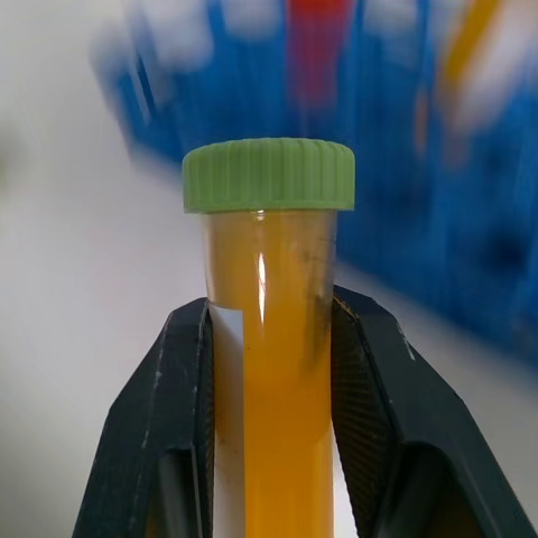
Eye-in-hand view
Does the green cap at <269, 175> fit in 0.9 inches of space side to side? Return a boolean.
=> true
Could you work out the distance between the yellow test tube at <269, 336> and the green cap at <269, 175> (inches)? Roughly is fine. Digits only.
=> 1
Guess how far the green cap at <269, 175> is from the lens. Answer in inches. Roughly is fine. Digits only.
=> 3
